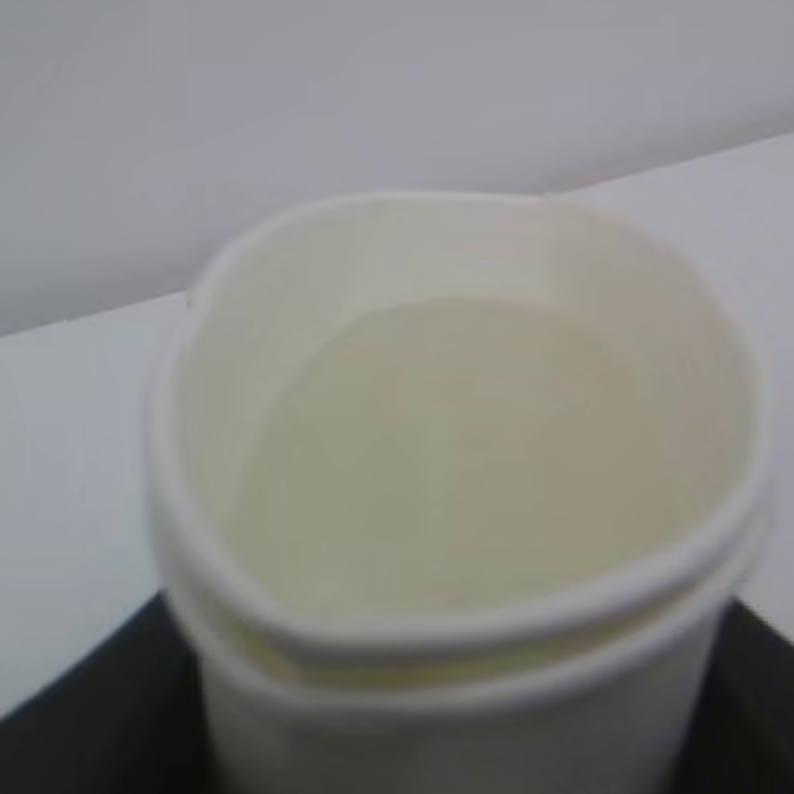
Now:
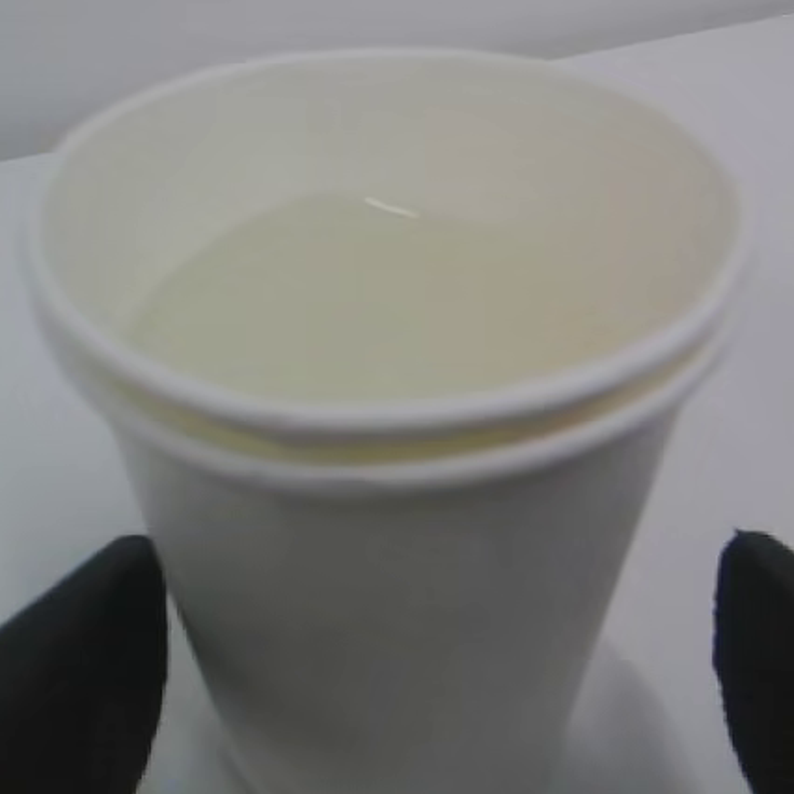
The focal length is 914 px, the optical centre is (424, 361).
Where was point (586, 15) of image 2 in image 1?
[629, 129]
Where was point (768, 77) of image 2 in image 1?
out of view
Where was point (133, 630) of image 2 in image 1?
on the gripper
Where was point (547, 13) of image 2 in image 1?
[590, 130]
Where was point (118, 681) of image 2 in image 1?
on the gripper
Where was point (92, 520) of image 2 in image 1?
hidden
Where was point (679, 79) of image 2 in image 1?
[729, 191]
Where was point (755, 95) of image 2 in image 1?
out of view
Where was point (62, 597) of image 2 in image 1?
on the gripper
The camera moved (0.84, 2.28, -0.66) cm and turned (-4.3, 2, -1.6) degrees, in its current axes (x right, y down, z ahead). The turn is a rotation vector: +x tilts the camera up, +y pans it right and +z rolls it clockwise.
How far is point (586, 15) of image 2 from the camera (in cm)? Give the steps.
Match in image 1: (629, 129)
Lens distortion: small
Without the rotation = (629, 129) rotated by (4.3, -2, 1.6) degrees = (607, 62)
Disparity in y = 62 - 15 = 47 px
Pixels from centre = 62 - 361 = -299 px
Depth = (focal length × move down - pixels from centre × move ahead) / disparity = (914 × 2.28 - (-299) × (-0.66)) / 47 = (2083.92 - 197.34) / 47 = 1886.58 / 47 = 40.1 cm
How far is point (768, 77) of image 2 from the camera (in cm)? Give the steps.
Match in image 1: out of view, so can't triangulate
Depth ≈ 38.3 cm
